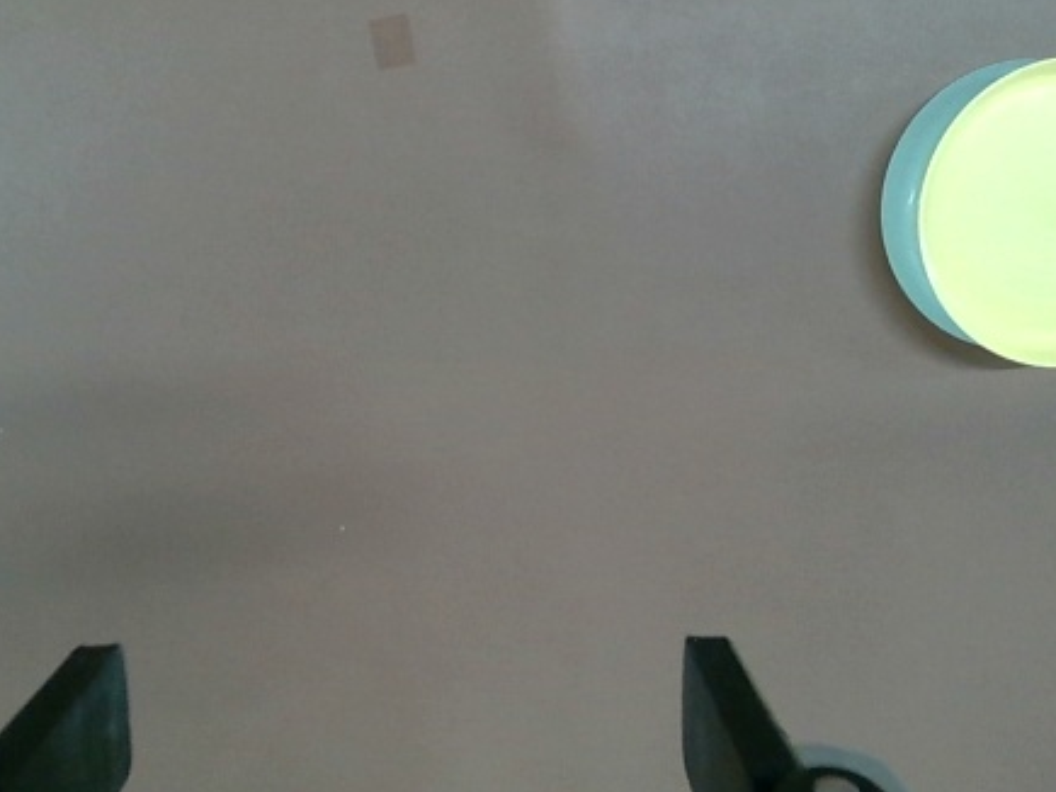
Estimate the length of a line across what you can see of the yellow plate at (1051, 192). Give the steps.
Real size ≈ 18.5 cm
Opposite edges: (1051, 59), (1051, 368)
Size in the image = 368 - 59 = 309 px
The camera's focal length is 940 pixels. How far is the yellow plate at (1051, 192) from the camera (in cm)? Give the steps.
Depth = focal length * real size / size in the image = 940 * 18.5 / 309 = 56.3 cm
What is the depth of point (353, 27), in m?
0.56
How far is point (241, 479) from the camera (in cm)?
59.9
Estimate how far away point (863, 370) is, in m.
0.60
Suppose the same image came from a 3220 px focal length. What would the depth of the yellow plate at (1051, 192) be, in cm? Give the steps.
Depth = focal length * real size / size in the image = 3220 * 18.5 / 309 = 192.8 cm
